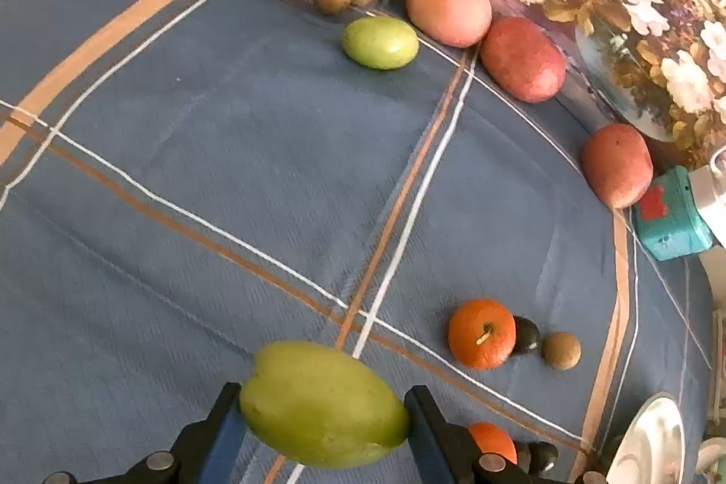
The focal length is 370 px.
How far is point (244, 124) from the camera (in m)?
0.17
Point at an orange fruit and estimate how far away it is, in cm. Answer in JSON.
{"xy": [481, 331], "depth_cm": 16.2}
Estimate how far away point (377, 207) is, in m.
0.19
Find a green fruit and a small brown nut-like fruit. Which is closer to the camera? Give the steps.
Green fruit: at (310, 400), depth ~ 8.5 cm
Small brown nut-like fruit: at (560, 347), depth ~ 18.8 cm
Compare the depths: 8.5 < 18.8
Closer: green fruit
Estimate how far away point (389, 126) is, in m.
0.20
